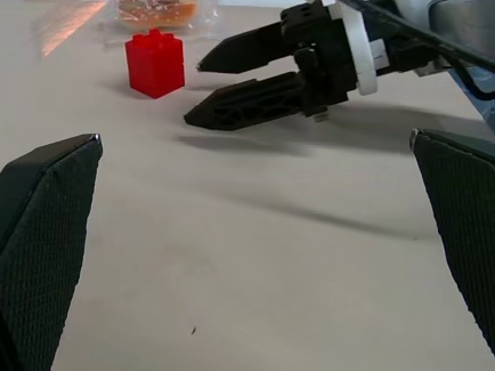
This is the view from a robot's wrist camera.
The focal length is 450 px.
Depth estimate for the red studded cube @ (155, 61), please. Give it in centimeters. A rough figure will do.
32 centimeters

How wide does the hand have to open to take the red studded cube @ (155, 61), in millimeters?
42 millimeters

